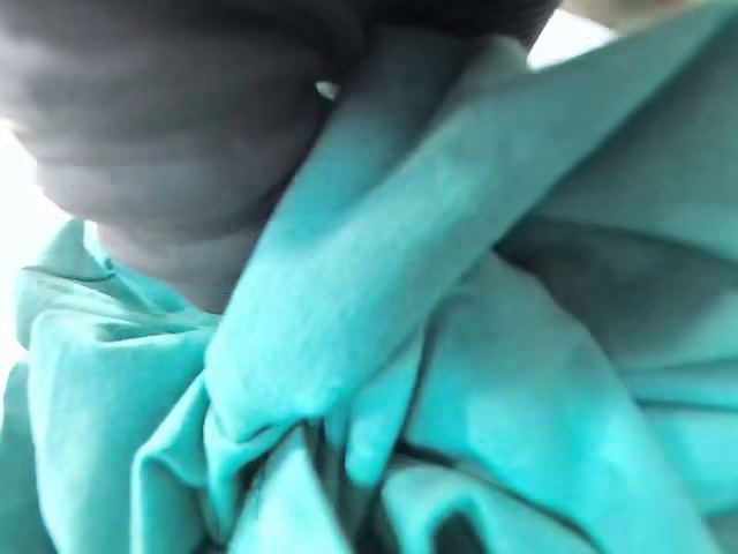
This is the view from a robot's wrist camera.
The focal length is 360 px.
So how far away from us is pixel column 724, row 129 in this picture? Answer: 0.072 m
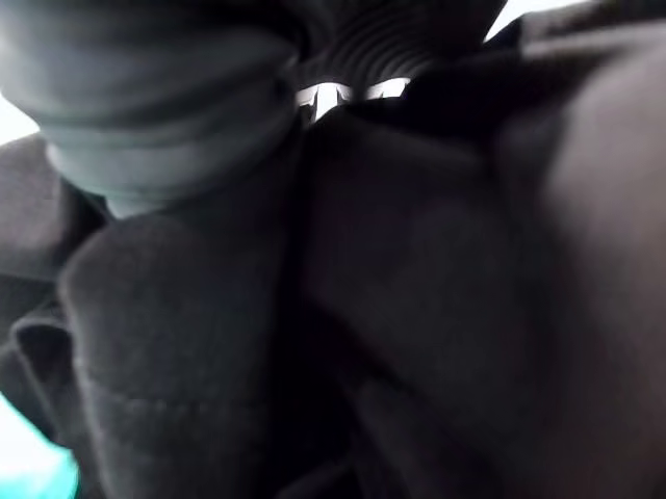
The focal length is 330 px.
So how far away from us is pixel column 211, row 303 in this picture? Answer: 0.070 m
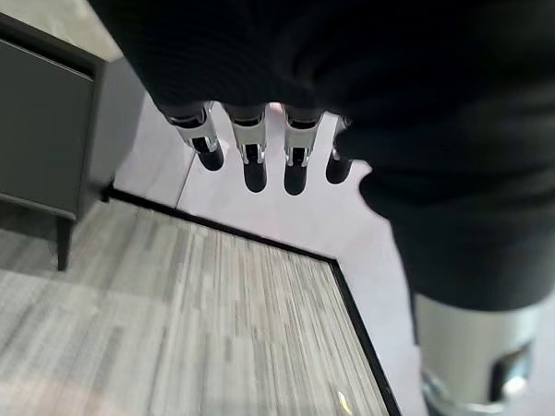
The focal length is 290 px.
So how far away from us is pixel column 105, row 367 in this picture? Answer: 0.633 m
